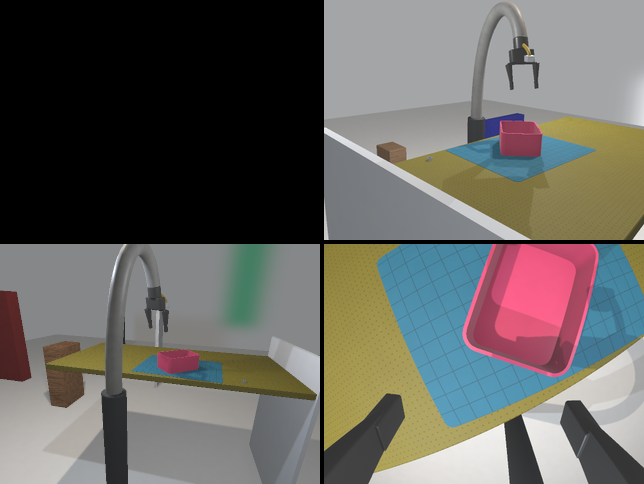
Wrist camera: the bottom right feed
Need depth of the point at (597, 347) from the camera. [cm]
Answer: 29.8 centimetres
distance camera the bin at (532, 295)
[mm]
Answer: 291 millimetres
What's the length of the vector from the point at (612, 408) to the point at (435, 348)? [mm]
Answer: 1239 millimetres
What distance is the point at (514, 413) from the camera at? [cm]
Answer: 32.1 centimetres
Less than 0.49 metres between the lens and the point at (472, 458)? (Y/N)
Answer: N
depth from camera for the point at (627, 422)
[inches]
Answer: 42.9 inches
